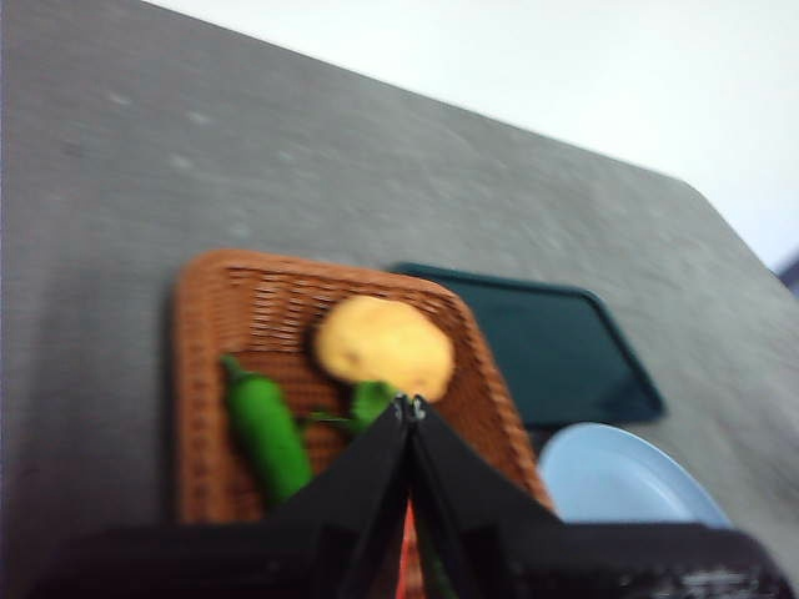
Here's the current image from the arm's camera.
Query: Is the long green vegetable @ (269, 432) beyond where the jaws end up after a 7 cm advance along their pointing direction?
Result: yep
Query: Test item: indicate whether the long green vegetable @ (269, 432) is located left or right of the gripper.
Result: Going by the photo, left.
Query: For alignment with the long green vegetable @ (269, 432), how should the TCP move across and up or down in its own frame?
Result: Shift 7.3 cm left and 9.4 cm down.
